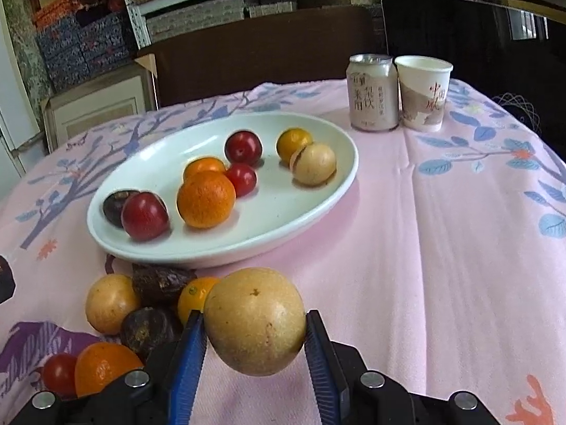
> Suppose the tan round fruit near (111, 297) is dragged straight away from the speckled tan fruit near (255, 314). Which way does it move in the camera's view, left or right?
Left
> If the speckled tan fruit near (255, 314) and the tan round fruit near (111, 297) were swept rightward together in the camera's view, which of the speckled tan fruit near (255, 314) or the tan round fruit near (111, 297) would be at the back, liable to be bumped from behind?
The tan round fruit
